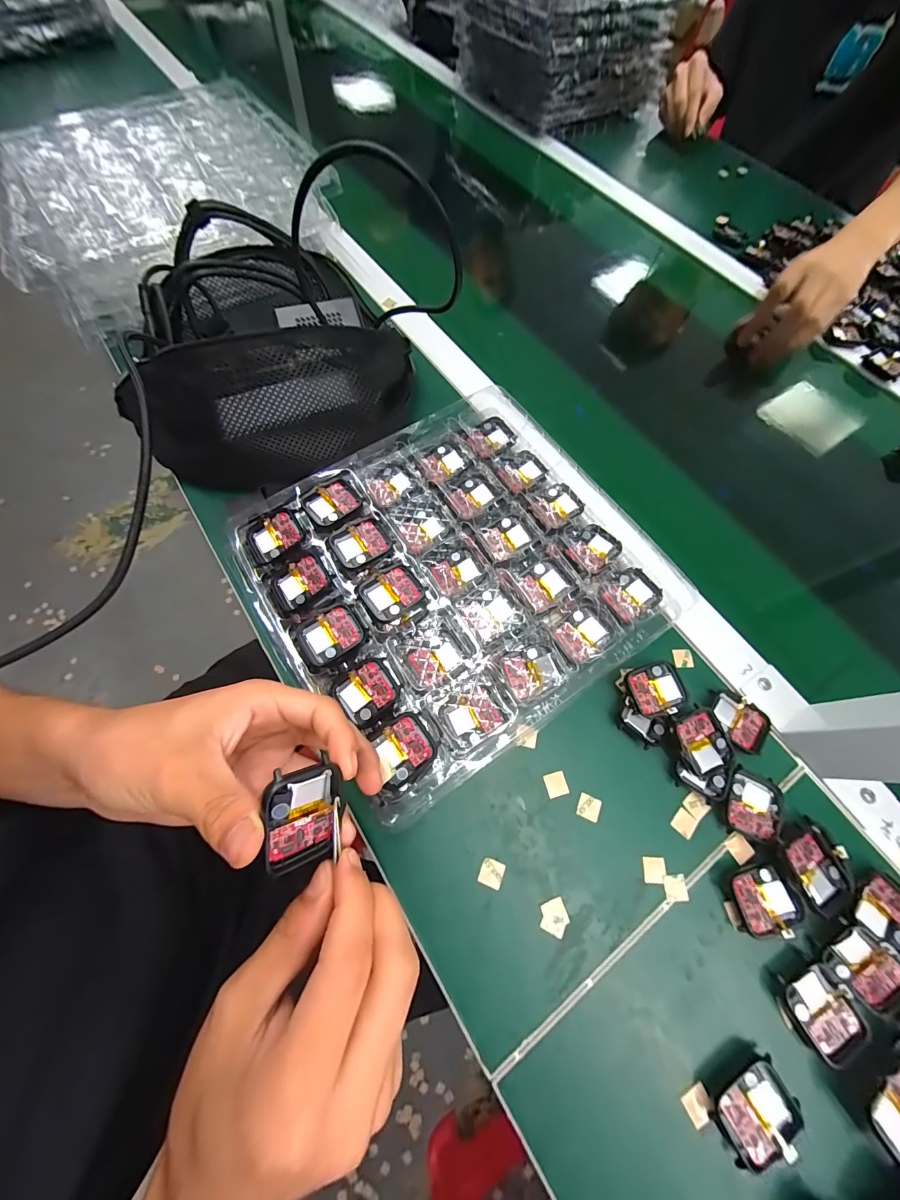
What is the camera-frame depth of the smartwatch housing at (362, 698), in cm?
26.8
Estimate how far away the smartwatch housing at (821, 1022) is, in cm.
23.9
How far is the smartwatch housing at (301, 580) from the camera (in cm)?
30.0
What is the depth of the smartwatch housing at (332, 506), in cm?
32.0
